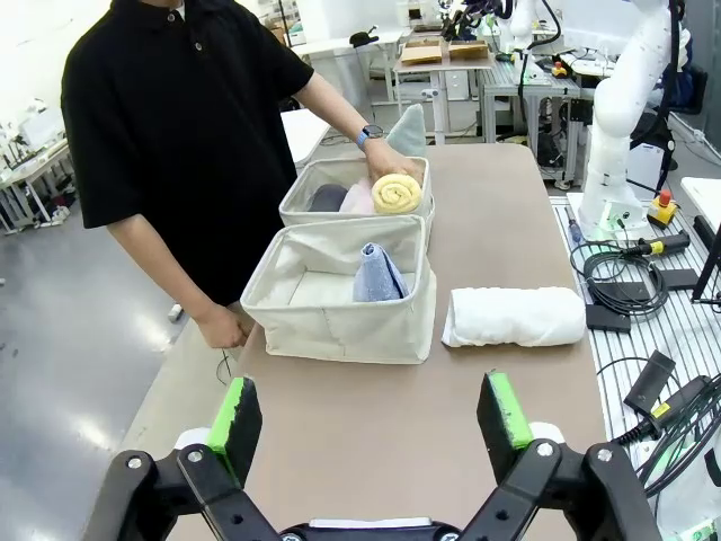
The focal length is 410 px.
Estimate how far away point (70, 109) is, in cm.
51.3
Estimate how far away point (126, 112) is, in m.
0.561
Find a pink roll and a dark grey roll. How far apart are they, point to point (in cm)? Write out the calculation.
Pink roll: pixel (357, 200), depth ≈ 84.5 cm
Dark grey roll: pixel (328, 200), depth ≈ 87.9 cm
Difference in the image plane ≈ 6.4 cm
Depth difference = 87.9 - 84.5 = 3.4 cm
Total distance = √(difference in the image plane² + depth difference²) = √(6.4² + 3.4²) = 7.2 cm
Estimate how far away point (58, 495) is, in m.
1.355
